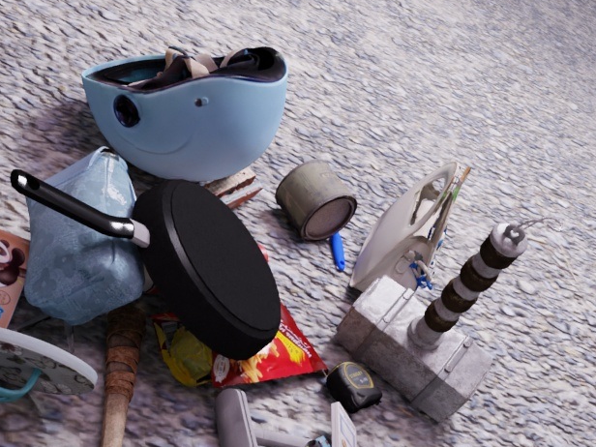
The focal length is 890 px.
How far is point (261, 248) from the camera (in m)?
1.01
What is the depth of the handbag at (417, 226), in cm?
118.5
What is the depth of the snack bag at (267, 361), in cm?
100.4
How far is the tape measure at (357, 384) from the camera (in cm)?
103.2
